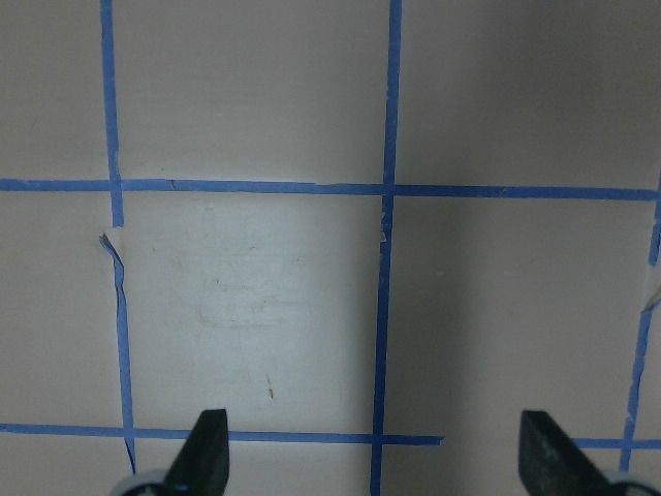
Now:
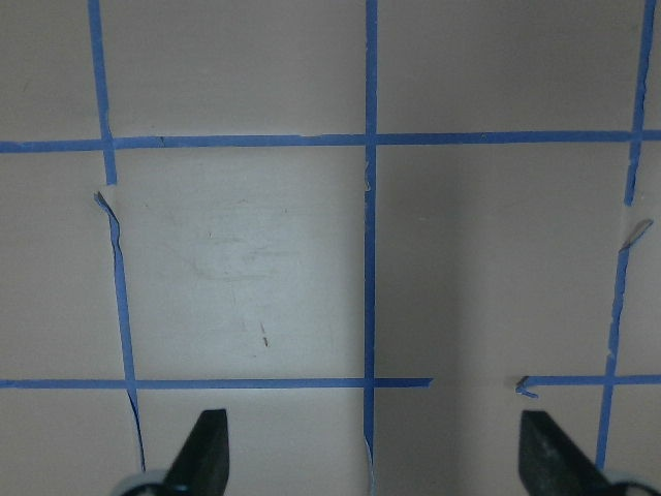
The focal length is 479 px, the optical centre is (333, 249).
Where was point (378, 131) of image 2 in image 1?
[396, 182]
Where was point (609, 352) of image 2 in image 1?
[628, 415]
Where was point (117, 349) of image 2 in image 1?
[115, 396]
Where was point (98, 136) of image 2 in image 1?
[106, 177]
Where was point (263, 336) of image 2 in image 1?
[269, 387]
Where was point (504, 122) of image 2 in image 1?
[526, 177]
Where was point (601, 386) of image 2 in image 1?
[618, 450]
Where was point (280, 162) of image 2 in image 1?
[293, 210]
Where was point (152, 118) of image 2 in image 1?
[163, 160]
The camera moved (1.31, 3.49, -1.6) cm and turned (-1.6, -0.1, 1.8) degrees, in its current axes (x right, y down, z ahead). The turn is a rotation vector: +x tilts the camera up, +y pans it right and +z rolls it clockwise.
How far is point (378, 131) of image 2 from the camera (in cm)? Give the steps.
In image 1: (396, 182)
Lens distortion: small
Without the rotation = (396, 182) rotated by (1.6, 0.1, -1.8) degrees = (395, 166)
Shift in y = 166 - 131 = 35 px
Pixels from centre = 166 - 249 = -83 px
Depth = (focal length * move down - pixels from centre * move ahead) / shift = (479 * 3.49 - (-83) * (-1.6)) / 35 = (1671.71 - 132.8) / 35 = 1538.91 / 35 = 44.0 cm
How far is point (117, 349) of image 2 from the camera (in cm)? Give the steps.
In image 1: (115, 396)
Lens distortion: small
Without the rotation = (115, 396) rotated by (1.6, 0.1, -1.8) degrees = (122, 388)
Shift in y = 388 - 349 = 39 px
Pixels from centre = 388 - 249 = 139 px
Depth = (focal length * move down - pixels from centre * move ahead) / shift = (479 * 3.49 - 139 * (-1.6)) / 39 = (1671.71 - (-222.4)) / 39 = 1894.11 / 39 = 48.6 cm
